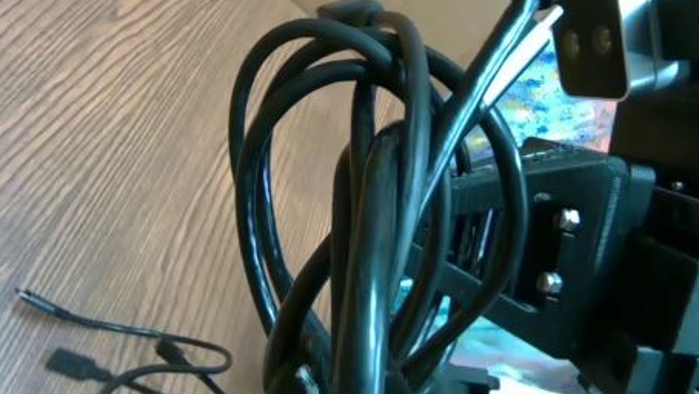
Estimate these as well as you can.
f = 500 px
A string stretched from the spot at x=322, y=2 to the spot at x=107, y=313 would measure 53.7 cm.
Of the spot at x=316, y=359 and the spot at x=74, y=353, the shallower in depth is the spot at x=316, y=359.
The segment joining the spot at x=316, y=359 and the spot at x=635, y=342 has a length of 10.4 cm.
The picture puts the spot at x=131, y=325 at a depth of 40.2 cm.
Relative to the camera, the spot at x=322, y=2 is deeper than the spot at x=93, y=317 by 35.4 cm.
